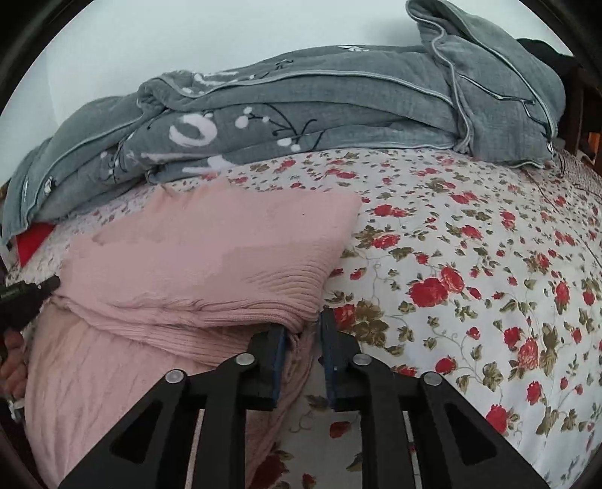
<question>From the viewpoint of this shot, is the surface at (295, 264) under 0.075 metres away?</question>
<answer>no</answer>
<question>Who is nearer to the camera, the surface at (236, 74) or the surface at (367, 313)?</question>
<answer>The surface at (367, 313), by the look of it.</answer>
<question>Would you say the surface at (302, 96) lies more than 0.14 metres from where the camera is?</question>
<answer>yes</answer>
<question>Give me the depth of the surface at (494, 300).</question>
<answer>Its depth is about 0.109 metres.</answer>
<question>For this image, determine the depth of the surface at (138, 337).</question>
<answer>0.118 metres, roughly.</answer>
